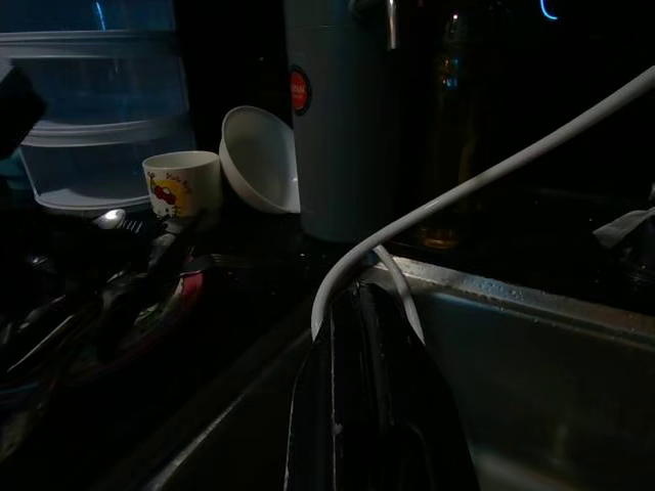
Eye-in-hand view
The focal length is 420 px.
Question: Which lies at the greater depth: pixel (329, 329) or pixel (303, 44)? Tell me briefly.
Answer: Pixel (303, 44) is farther.

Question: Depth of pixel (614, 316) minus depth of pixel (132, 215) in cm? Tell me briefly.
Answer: My estimate is -17.3 cm.

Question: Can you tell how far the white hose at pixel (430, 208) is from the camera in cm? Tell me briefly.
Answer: Somewhere near 34.7 cm.

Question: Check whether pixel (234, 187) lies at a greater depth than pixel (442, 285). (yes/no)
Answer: yes

